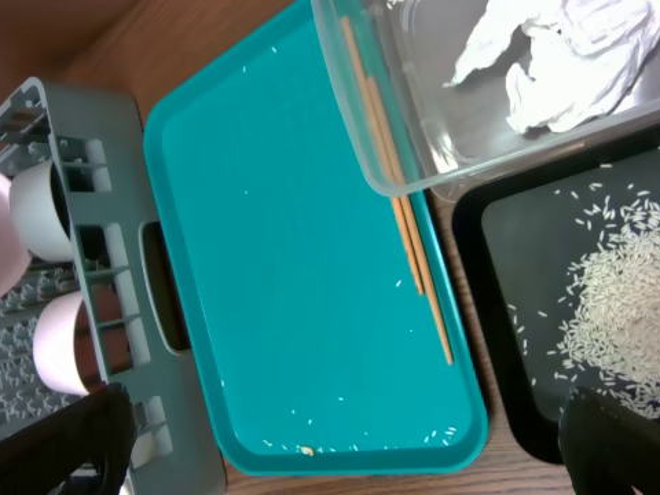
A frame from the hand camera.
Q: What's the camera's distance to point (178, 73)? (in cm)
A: 50.2 centimetres
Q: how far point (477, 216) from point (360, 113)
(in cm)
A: 12.3 centimetres
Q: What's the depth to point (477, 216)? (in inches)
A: 12.9 inches
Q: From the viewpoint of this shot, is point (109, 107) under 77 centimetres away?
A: Yep
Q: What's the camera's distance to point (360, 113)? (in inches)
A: 10.6 inches
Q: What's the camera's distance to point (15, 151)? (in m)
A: 0.579 metres
